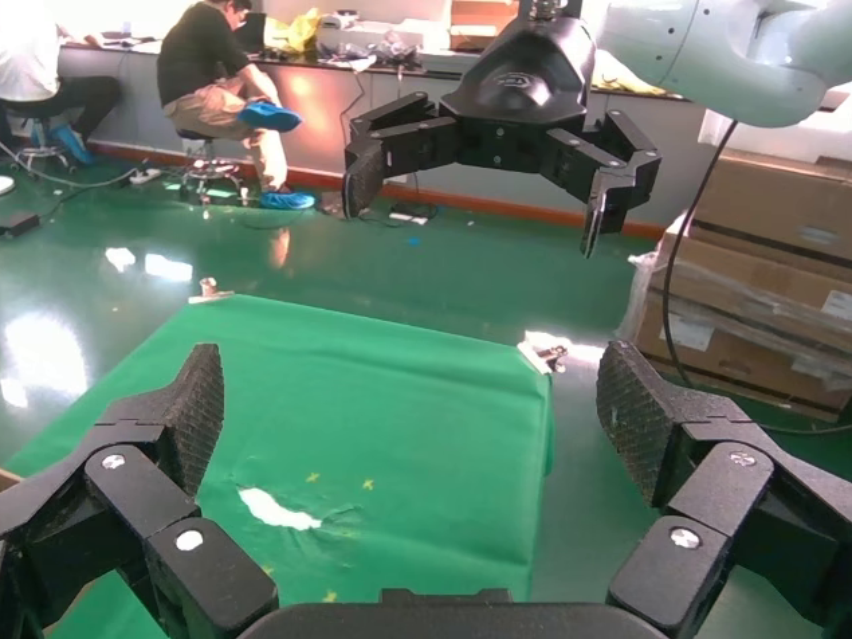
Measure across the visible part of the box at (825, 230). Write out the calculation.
True size ~ 29.9 cm
Opposite edges: (815, 272), (843, 166)
Size in the image = sqrt((843 - 815)**2 + (272 - 166)**2) = 110 px
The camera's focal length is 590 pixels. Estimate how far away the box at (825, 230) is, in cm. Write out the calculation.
Depth = focal length * true size / size in the image = 590 * 29.9 / 110 = 160.4 cm
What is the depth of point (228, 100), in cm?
287.9
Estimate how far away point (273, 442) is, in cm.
70.9
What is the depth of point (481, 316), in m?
2.398
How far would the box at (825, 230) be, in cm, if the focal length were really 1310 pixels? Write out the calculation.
Depth = focal length * true size / size in the image = 1310 * 29.9 / 110 = 356.1 cm
